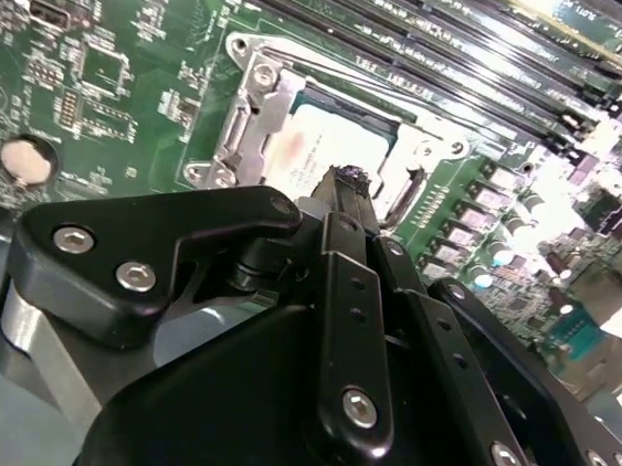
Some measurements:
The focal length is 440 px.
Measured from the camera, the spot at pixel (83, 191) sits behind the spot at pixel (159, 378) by 12.8cm.
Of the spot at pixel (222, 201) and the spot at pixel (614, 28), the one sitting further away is the spot at pixel (614, 28).
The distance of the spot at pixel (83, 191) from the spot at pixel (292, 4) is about 12.0cm.
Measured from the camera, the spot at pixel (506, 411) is 9.8cm away.
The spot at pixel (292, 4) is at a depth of 14.9cm.
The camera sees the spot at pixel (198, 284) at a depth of 10.2cm.
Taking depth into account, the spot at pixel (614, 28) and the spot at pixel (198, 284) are 16.5cm apart.
